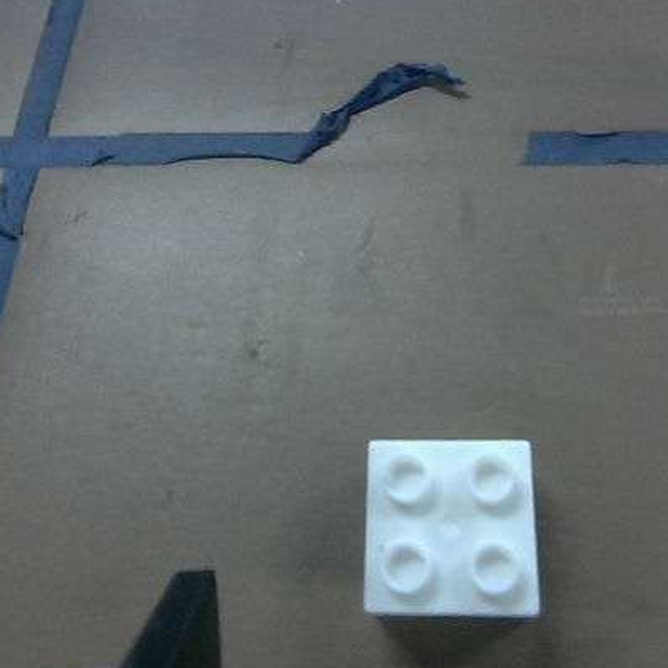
> Looking through the gripper camera, what's the vertical distance between the gripper's aim line and the white block?
up: 2.0 cm
> How far does the white block lie from the point of view of this shot?
around 14.9 cm
